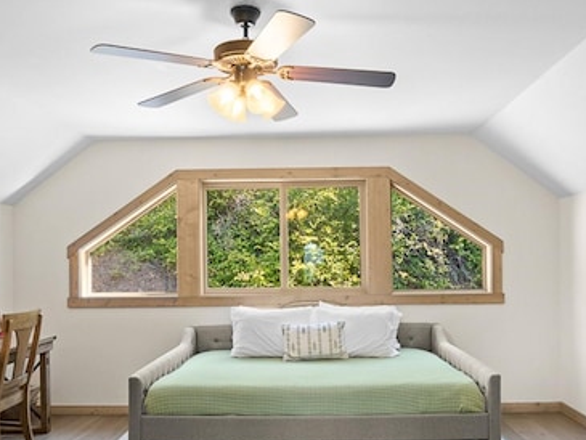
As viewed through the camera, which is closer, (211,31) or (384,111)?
(211,31)

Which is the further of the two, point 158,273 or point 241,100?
point 158,273

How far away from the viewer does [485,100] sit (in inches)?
181

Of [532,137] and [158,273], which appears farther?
[158,273]

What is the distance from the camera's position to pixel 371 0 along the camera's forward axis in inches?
115

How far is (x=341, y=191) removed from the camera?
19.3 feet

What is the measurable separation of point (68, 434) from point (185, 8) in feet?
11.7

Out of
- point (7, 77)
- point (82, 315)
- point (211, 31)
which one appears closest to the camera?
point (211, 31)

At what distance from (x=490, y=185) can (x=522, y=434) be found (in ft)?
7.10

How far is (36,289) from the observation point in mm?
5844

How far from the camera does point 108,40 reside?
3.40 meters

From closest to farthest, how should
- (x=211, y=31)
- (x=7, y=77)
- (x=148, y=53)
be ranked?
1. (x=148, y=53)
2. (x=211, y=31)
3. (x=7, y=77)

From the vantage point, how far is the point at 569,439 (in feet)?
15.2

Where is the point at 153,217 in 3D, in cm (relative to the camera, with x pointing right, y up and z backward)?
(-127, 2, -593)

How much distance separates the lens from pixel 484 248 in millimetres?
5804

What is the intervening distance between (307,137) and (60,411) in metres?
3.28

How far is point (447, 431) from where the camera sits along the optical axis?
3.71 metres

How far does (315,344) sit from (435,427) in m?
1.30

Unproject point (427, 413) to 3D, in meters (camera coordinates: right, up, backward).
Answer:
(0.80, -1.15, -3.73)

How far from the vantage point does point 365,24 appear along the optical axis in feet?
10.5

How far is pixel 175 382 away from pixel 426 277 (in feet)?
9.04

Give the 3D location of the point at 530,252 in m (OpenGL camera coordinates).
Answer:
(2.12, -0.30, -5.68)

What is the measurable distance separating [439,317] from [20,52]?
3867 millimetres
